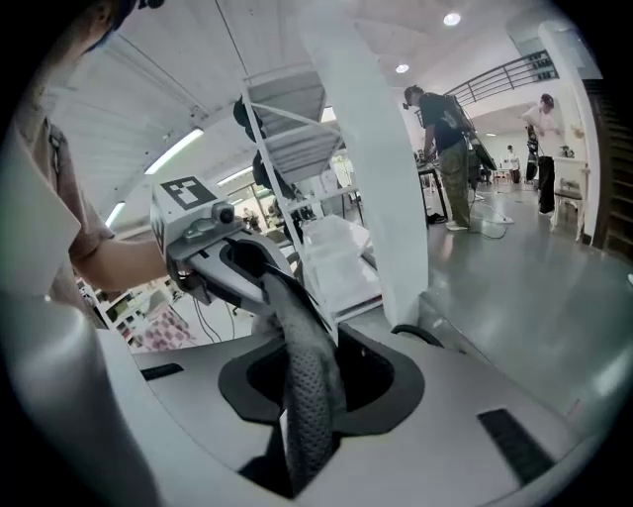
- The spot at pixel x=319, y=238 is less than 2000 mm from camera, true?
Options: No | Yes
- Yes
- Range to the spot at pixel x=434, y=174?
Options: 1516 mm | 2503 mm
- 1516 mm
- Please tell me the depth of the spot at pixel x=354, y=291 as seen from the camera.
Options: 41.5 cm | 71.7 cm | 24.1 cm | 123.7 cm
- 123.7 cm
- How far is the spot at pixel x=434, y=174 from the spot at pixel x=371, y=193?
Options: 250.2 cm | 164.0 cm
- 164.0 cm
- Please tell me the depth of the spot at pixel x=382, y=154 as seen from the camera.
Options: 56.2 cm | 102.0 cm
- 56.2 cm
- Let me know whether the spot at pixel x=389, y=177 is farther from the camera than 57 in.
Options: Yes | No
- No
